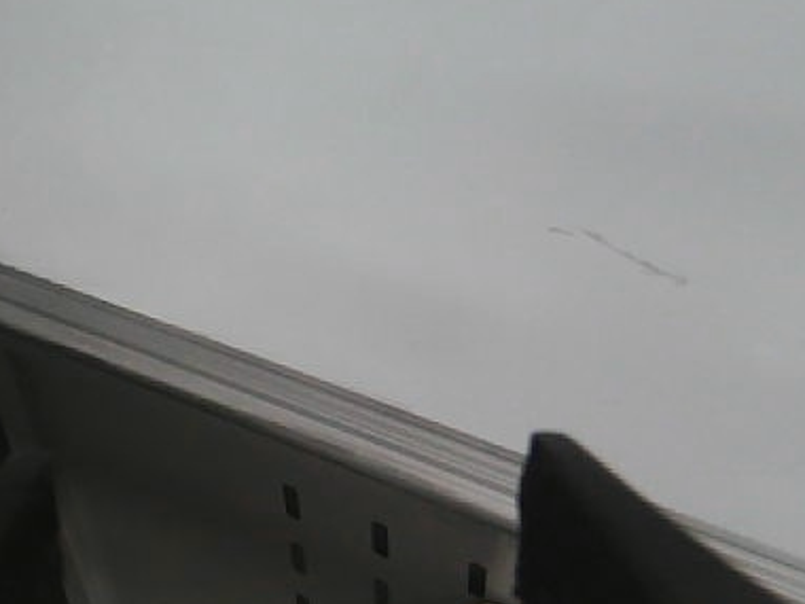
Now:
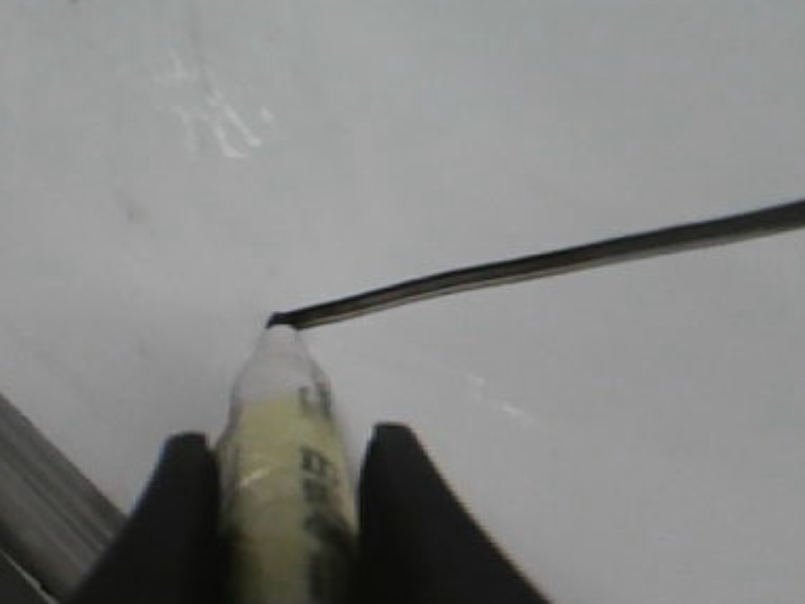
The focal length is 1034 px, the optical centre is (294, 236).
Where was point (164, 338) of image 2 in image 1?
out of view
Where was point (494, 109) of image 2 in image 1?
out of view
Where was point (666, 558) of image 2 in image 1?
[111, 113]
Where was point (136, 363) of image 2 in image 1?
out of view
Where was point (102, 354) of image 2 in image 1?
out of view
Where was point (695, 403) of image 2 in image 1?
[107, 46]
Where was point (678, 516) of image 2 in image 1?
[112, 93]
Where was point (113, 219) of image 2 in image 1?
out of view
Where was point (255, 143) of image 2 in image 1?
out of view
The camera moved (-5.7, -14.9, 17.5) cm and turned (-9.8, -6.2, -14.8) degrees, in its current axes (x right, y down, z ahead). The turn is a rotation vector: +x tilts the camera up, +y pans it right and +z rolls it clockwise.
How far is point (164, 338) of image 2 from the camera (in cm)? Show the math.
Same point in image 1: out of view, so can't triangulate
Depth ≈ 18.6 cm
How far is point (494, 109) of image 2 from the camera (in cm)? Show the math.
Same point in image 1: out of view, so can't triangulate
Depth ≈ 16.2 cm
